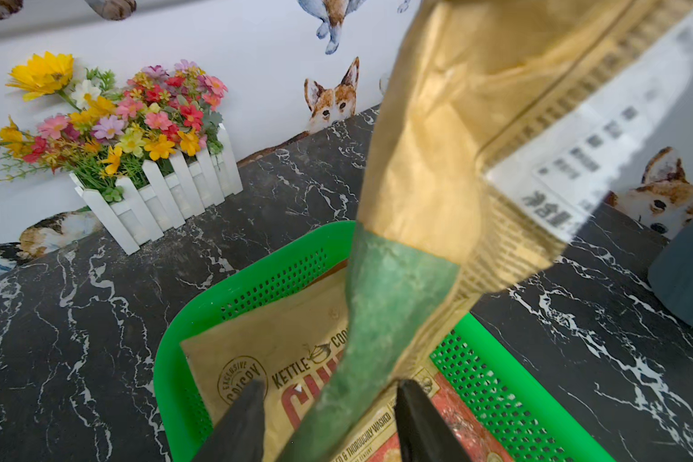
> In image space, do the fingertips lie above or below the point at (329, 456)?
above
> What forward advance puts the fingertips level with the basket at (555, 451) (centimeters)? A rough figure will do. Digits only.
8
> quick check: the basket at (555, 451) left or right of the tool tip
right
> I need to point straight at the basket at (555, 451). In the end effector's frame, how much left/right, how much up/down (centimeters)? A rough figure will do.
right by 18 / down by 17
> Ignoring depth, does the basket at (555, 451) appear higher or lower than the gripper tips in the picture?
lower
